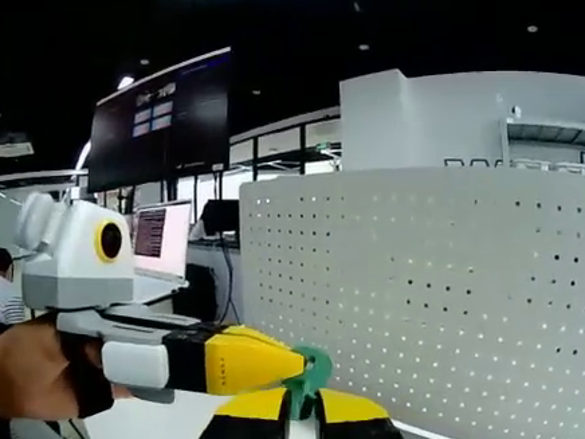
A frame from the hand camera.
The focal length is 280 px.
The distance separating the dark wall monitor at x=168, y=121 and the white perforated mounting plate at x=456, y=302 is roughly 30.8 in.
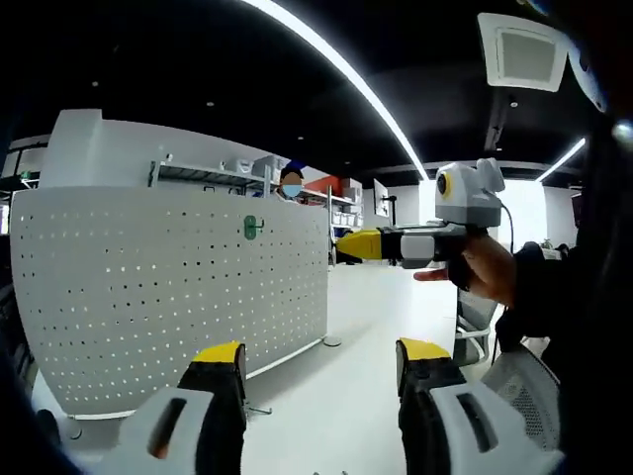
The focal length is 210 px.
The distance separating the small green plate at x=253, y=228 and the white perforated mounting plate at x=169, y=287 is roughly 7.3 in.
